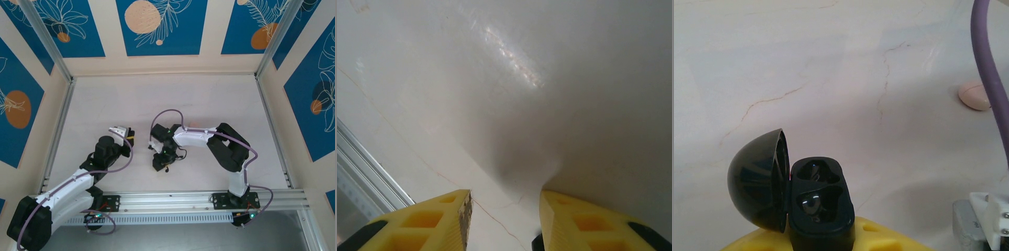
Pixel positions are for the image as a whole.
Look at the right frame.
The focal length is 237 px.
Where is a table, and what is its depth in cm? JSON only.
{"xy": [808, 72], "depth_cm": 32.8}
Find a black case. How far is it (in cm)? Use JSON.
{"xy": [819, 204], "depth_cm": 8.1}
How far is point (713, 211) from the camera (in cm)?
19.8
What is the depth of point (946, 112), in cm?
31.4
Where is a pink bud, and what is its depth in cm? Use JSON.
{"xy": [975, 96], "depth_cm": 31.6}
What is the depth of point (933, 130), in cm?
29.1
